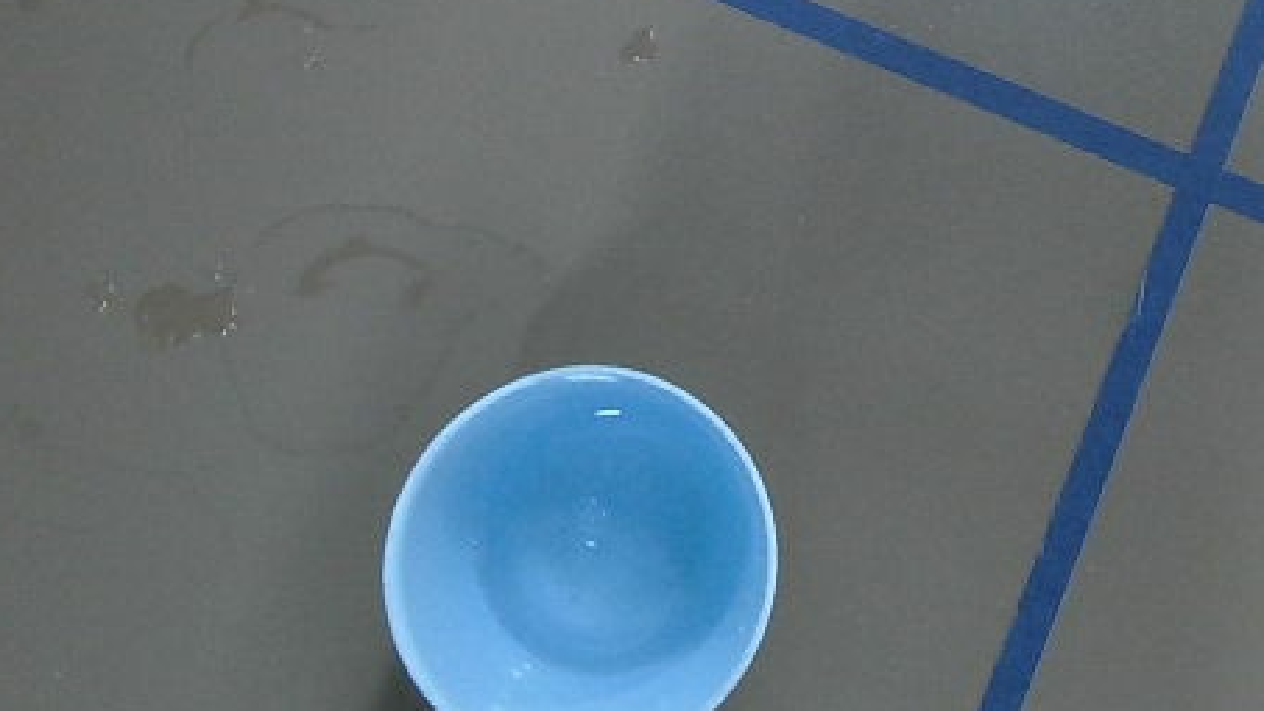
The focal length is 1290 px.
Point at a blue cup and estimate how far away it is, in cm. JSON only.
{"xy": [584, 550], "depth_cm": 32.3}
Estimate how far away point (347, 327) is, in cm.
34.0
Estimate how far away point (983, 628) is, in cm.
33.3
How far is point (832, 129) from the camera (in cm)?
35.1
